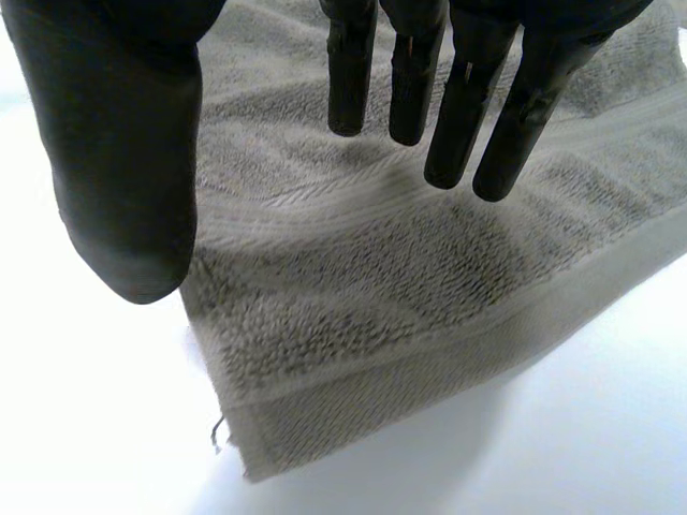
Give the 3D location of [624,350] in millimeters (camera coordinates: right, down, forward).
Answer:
(115, 39, 170)

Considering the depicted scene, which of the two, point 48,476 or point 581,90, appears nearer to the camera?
point 48,476

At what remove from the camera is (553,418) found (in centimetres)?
15.4

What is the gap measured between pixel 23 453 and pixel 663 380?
23.2cm

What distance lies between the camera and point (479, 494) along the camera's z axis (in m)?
0.140

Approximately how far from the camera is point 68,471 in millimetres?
134

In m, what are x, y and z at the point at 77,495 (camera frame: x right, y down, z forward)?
(-0.082, 0.075, 0.131)

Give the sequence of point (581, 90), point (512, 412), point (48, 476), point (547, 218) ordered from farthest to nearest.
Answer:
point (581, 90) → point (547, 218) → point (512, 412) → point (48, 476)

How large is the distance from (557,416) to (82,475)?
0.538 feet

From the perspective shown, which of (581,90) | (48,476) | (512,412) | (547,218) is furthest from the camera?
(581,90)

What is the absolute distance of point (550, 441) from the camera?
150 millimetres

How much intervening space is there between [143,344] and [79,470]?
43 millimetres

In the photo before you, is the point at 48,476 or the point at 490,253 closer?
the point at 48,476

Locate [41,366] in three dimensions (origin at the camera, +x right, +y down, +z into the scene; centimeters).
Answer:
(-10.7, 4.0, 15.0)

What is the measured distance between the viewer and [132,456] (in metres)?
0.137

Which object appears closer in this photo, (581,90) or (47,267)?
(47,267)

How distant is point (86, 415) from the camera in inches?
5.62

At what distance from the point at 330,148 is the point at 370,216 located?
4.3cm

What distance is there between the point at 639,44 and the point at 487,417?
283mm

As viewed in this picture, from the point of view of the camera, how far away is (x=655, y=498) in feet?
0.471

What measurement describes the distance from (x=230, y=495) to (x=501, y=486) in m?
0.090

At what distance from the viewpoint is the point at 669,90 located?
0.287 metres

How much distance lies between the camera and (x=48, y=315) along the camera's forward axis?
0.160m
